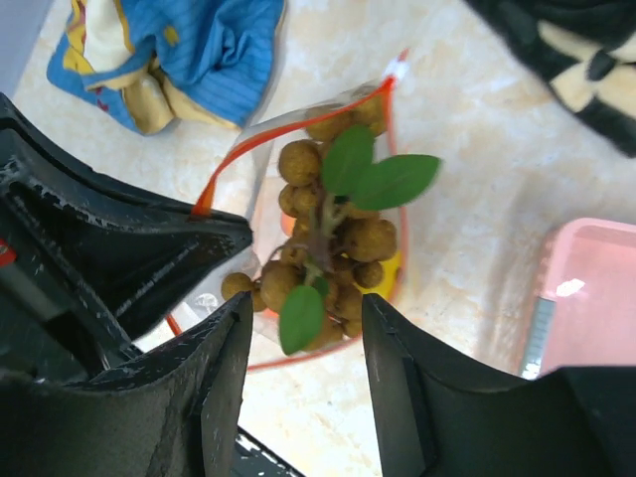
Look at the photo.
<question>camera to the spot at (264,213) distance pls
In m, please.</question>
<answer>0.426 m.</answer>
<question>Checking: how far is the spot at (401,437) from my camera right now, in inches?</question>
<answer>3.2 in.</answer>
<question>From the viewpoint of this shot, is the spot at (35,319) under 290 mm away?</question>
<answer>Yes.</answer>
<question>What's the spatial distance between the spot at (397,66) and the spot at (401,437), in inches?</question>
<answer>15.0 in.</answer>
